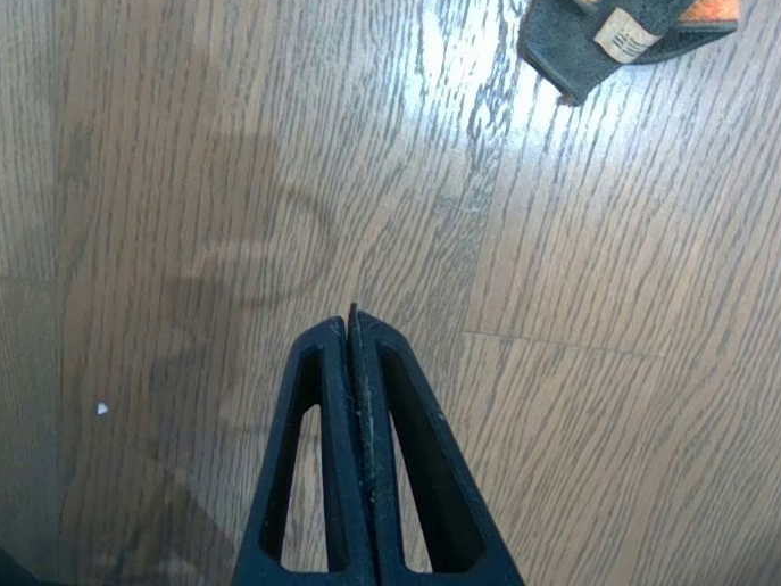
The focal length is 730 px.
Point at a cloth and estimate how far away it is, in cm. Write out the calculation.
Location: (622, 10)
Endpoints: (520, 30), (732, 30)
Apparent size = 732 - 520 = 212 px
Actual size ≈ 10.0 cm
Depth = focal length * actual size / apparent size = 730 * 10.0 / 212 = 34.4 cm
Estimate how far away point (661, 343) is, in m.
0.45
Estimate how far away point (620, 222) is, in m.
0.43
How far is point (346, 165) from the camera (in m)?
0.42
